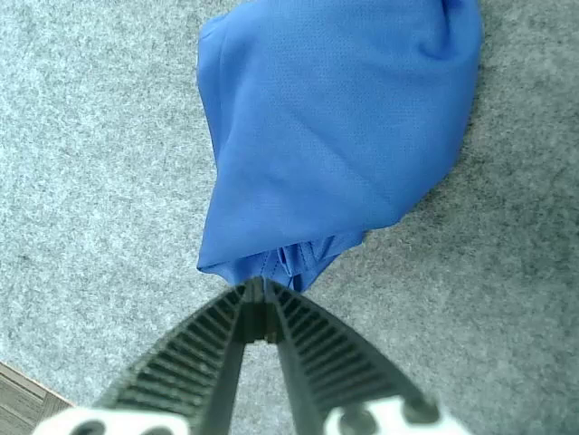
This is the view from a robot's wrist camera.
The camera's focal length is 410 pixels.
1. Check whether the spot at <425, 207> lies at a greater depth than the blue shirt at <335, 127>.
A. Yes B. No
A. Yes
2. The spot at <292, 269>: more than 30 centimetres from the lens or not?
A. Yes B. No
B. No
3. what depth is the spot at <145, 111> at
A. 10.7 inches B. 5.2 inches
A. 10.7 inches
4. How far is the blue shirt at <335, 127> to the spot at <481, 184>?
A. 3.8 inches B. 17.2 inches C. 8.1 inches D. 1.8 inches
A. 3.8 inches
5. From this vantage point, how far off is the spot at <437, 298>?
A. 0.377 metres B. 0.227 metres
B. 0.227 metres
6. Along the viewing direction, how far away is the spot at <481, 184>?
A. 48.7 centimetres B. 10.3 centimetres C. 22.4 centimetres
C. 22.4 centimetres
